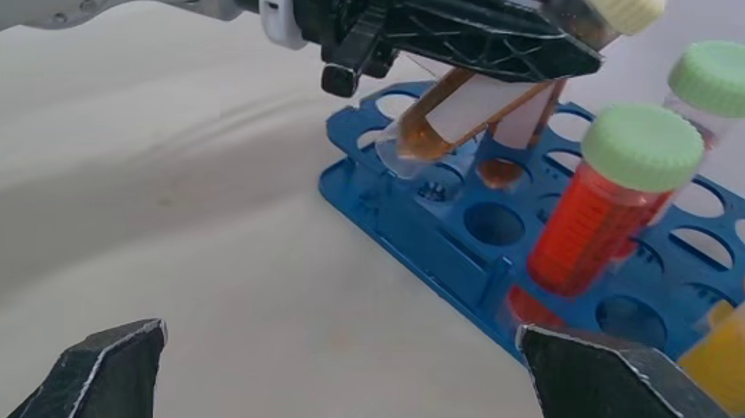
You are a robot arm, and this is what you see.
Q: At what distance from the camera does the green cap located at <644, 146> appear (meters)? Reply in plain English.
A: Its depth is about 0.174m.
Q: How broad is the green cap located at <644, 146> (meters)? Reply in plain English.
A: 0.035m, roughly.
